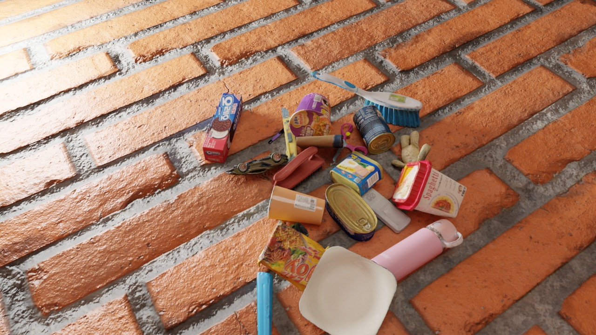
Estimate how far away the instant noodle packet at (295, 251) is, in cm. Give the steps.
Edges: (267, 242), (315, 268)
Real size across the line of sight ≈ 11.3 cm
Size in pixels = √((315 - 267)² + (268 - 242)²) = 55 px
Focal length ≈ 430 px
Distance from the camera = focal length · real size / size in pixels = 430 · 11.3 / 55 = 88.3 cm
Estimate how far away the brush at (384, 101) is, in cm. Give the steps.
Edges: (311, 74), (422, 106)
Real size across the line of sight ≈ 31.7 cm
Size in pixels = √((422 - 311)² + (106 - 74)²) = 116 px
Distance from the camera = focal length · real size / size in pixels = 430 · 31.7 / 116 = 117.5 cm
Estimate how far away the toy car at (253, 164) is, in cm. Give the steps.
Edges: (228, 174), (287, 156)
Real size across the line of sight ≈ 15.1 cm
Size in pixels = √((287 - 228)² + (174 - 156)²) = 62 px
Distance from the camera = focal length · real size / size in pixels = 430 · 15.1 / 62 = 104.7 cm
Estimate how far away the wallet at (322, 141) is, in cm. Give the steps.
Edges: (296, 141), (343, 141)
Real size across the line of sight ≈ 11.9 cm
Size in pixels = 343 - 296 = 47 px
Distance from the camera = focal length · real size / size in pixels = 430 · 11.9 / 47 = 108.9 cm
